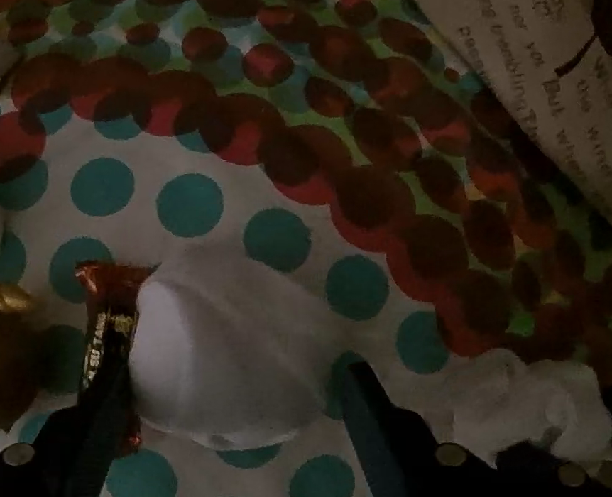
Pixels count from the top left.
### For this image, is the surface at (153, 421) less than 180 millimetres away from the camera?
yes

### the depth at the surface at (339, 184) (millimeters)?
That's 168 millimetres.

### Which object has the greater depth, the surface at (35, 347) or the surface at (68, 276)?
The surface at (68, 276) is farther.

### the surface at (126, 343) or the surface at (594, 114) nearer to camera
The surface at (126, 343), it seems.

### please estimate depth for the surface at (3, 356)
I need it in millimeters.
Approximately 100 millimetres.

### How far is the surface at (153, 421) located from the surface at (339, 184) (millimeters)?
Approximately 109 millimetres.

